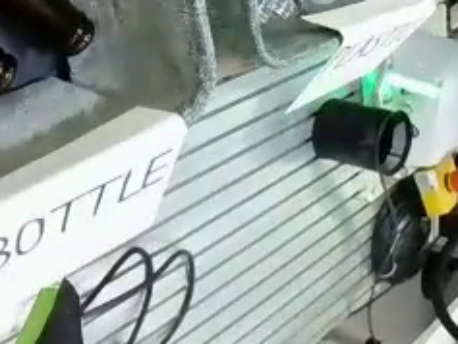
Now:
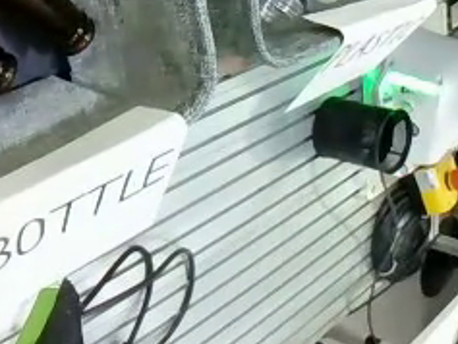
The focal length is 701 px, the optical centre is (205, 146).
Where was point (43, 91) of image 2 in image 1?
[43, 92]
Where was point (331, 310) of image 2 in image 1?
[331, 311]
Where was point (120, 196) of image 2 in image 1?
[119, 196]
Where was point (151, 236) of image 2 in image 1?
[151, 238]
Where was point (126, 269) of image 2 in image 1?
[126, 271]
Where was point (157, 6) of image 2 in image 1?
[156, 7]
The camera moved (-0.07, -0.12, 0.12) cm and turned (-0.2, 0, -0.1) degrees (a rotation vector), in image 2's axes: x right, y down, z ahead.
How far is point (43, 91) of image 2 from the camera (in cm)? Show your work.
In image 1: (43, 92)
Lens distortion: small
With the camera's turn undone = (43, 92) rotated by (0.2, 0, 0.1) degrees = (43, 89)
Disparity in y = 89 − 91 = -2 px, too small to triangulate
Depth ≈ 40.9 cm
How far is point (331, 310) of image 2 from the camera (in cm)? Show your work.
In image 1: (331, 311)
Lens distortion: too large to triangulate
Depth ≈ 93.4 cm
